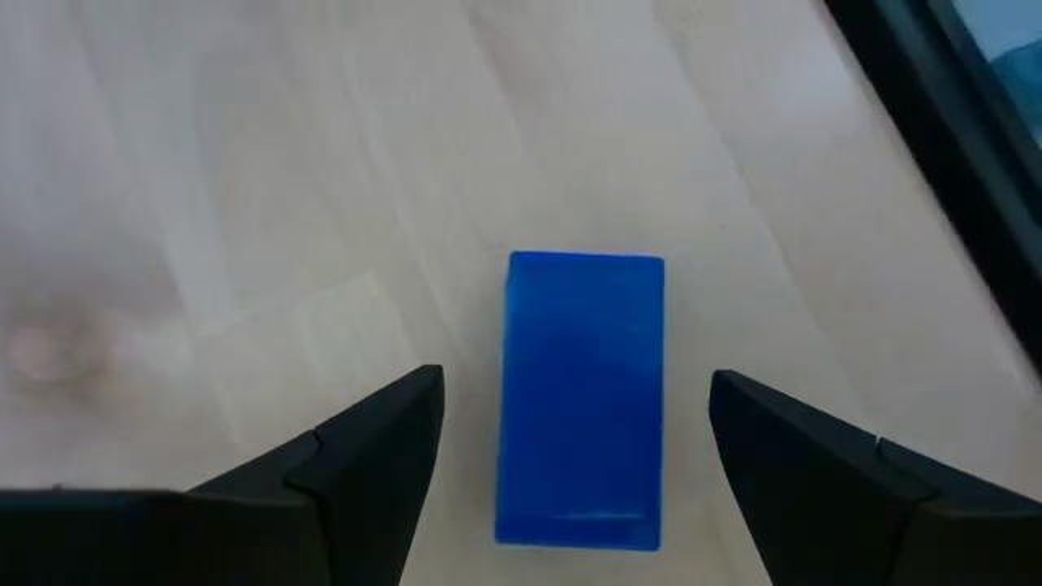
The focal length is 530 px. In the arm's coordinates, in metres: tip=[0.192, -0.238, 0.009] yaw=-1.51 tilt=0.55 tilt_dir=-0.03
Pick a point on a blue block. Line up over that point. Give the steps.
Blue block: at (585, 399)
Spot straight below the gripper: (572, 390)
Offset right in the picture: about 0.002 m
Offset up in the picture: about -0.002 m
Picture right, in the arm's axes = (cos(yaw), sin(yaw)) = (cos(-1.51), sin(-1.51)) = (0.061, -0.998)
Picture up, in the arm's axes = (-sin(yaw), cos(yaw)) = (0.998, 0.061)
Move = offset right * picture right + offset up * picture up = 0.002 * (0.061, -0.998) + (-0.002) * (0.998, 0.061) = (-0.002, -0.002) m
New position = tip + move = (0.192, -0.238) + (-0.002, -0.002) = (0.190, -0.240) m
Distance to move = sqrt((-0.002)^2 + (-0.002)^2) = 0.003 m
Lined up to begin with (within 0.02 m)? 0.003 < 0.02, so yes
